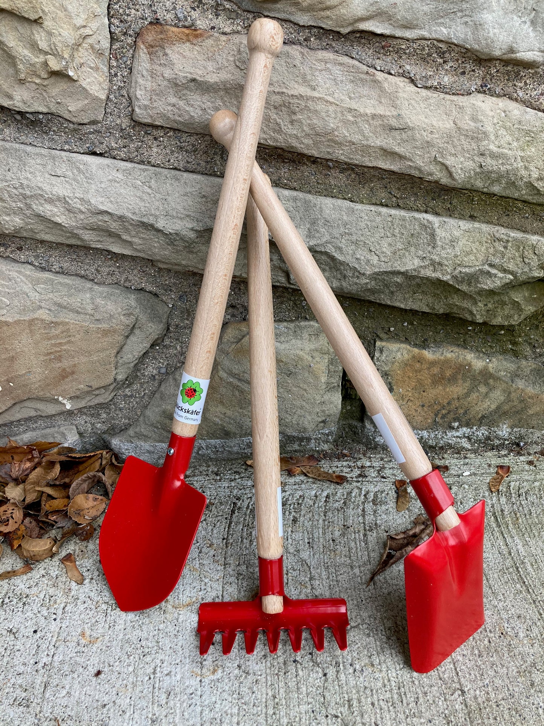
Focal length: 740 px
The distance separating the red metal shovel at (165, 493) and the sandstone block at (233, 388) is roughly 4.2in.
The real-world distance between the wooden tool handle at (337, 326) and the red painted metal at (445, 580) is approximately 7.1in.
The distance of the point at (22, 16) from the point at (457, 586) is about 18.8in.
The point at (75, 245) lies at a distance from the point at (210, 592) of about 11.3in.
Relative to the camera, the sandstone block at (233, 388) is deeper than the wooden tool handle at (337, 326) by 4.5in.
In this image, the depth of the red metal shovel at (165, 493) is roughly 21.6in.
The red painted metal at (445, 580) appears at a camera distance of 18.9in.
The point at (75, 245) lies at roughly 23.0in from the camera.
